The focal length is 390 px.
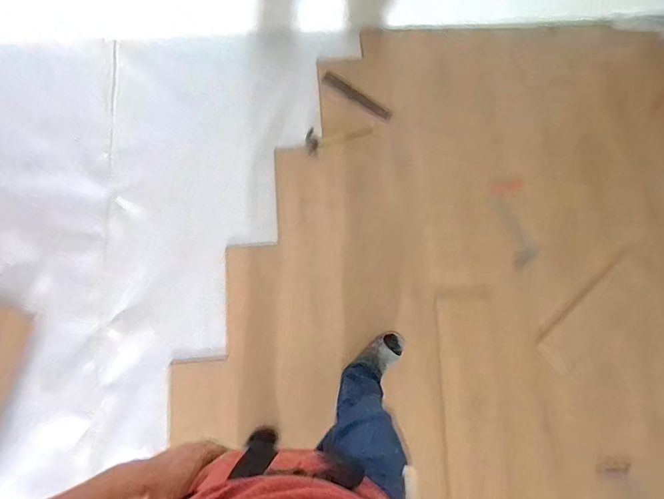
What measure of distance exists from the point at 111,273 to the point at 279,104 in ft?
3.315

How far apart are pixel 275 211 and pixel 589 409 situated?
1454 mm

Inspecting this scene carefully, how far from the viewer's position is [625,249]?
5.158ft

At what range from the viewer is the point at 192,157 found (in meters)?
1.687

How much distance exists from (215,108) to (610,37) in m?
1.708

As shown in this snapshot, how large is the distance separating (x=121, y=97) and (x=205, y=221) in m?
0.720

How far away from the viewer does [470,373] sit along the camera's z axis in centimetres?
151.4

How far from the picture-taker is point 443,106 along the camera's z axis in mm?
1762

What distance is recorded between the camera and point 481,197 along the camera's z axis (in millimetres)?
1724

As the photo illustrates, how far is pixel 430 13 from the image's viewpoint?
1739 millimetres

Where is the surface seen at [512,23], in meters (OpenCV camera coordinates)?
(0.783, -0.983, 1.711)

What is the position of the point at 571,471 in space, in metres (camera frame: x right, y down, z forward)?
(0.937, 0.869, 1.545)

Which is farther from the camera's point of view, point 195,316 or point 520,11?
point 520,11

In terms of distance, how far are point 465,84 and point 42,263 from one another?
6.318 feet

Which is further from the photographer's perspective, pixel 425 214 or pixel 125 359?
pixel 425 214

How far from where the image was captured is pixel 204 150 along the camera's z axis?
1.689 metres

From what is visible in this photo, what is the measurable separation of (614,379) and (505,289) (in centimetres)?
50.9

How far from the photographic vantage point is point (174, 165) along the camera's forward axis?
1.656 meters

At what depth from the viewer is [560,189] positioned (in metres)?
1.650

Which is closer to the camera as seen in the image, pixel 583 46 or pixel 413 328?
pixel 413 328

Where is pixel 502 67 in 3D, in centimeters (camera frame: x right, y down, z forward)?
(76.2, -81.3, 176.2)
